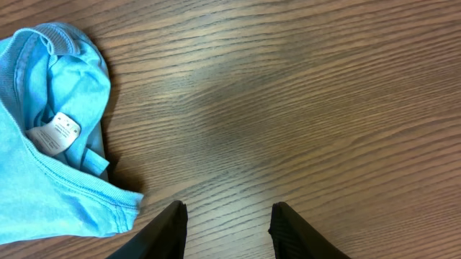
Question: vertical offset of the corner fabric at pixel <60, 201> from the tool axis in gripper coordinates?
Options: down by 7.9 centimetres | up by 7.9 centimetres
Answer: down by 7.9 centimetres

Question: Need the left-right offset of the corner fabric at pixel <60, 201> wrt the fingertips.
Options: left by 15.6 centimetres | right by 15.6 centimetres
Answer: left by 15.6 centimetres

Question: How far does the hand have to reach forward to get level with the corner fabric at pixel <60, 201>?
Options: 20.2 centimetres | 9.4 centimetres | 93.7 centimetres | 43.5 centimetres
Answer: 9.4 centimetres

